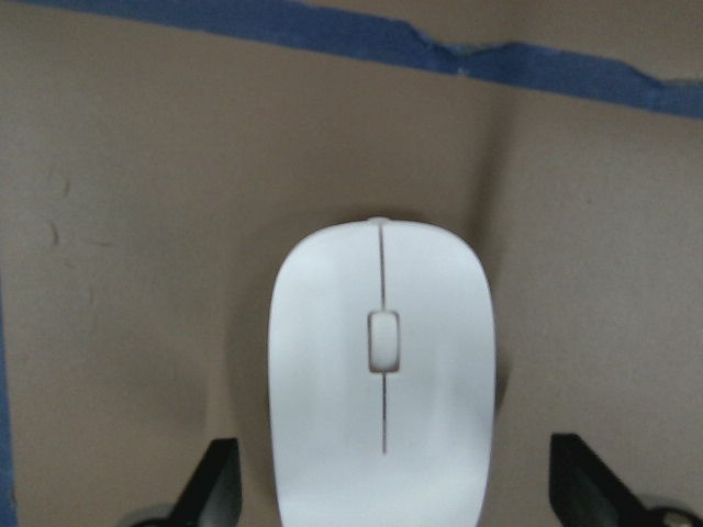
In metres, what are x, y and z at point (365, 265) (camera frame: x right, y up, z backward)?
(0.003, 0.000, -0.124)

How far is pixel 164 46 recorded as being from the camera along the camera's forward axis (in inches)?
4.73

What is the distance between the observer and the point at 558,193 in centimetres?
13.5

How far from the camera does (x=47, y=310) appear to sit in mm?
142

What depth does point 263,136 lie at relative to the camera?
12.8cm

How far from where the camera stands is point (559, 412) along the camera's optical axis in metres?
0.159

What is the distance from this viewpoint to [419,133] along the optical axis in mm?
129

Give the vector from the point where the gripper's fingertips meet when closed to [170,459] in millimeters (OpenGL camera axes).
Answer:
(-69, -4, 0)

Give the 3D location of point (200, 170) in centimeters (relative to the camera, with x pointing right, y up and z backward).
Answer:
(-3.9, 2.4, -13.0)

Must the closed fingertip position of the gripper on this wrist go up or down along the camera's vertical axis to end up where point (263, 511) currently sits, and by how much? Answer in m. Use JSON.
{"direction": "down", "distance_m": 0.024}

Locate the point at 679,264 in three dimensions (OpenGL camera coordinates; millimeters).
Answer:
(92, 0, -144)

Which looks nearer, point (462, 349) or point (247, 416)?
point (462, 349)

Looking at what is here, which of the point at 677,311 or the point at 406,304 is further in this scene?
the point at 677,311

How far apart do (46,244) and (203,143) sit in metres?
0.051

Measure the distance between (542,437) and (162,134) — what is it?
143mm

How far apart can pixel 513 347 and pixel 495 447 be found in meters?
0.036

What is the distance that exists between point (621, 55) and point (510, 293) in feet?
0.217

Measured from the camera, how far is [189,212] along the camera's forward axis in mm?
134

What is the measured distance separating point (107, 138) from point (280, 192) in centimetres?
4.4

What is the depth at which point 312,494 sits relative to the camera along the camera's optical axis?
135 millimetres

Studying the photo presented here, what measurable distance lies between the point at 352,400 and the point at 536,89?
0.090m

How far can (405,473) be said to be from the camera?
0.438ft

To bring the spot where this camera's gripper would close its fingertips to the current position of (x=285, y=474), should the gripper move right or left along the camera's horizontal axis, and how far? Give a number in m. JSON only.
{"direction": "left", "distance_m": 0.030}

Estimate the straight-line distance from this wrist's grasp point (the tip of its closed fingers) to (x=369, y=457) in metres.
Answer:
0.031

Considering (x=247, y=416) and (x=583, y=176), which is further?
(x=247, y=416)
